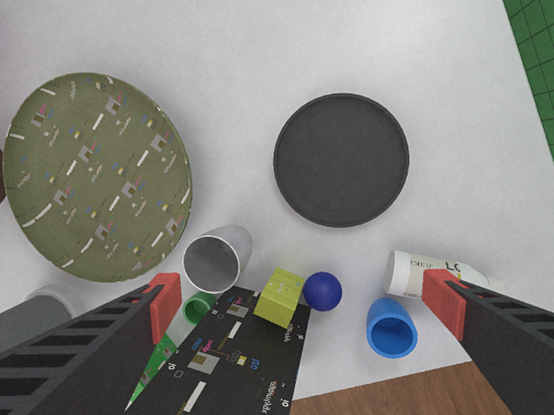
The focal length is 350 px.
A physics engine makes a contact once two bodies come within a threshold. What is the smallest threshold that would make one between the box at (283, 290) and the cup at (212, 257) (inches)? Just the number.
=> 1.0
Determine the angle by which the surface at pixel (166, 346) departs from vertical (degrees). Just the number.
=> 0
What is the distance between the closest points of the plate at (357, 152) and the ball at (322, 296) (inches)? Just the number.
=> 2.0
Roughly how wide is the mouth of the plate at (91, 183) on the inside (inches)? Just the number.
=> 9.5
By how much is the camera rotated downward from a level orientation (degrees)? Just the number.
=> 75
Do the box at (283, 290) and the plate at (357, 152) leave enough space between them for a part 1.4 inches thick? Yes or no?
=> Yes
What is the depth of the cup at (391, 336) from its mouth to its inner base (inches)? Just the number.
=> 1.8
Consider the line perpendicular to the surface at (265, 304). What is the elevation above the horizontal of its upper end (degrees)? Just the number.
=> 90
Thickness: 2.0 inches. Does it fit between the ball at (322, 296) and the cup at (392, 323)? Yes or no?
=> No
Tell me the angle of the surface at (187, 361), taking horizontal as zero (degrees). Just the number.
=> 90
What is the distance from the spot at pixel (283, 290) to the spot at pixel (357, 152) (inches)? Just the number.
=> 6.5
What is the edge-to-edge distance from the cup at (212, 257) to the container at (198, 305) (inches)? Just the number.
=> 2.0
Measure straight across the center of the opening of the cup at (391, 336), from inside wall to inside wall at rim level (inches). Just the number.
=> 1.6
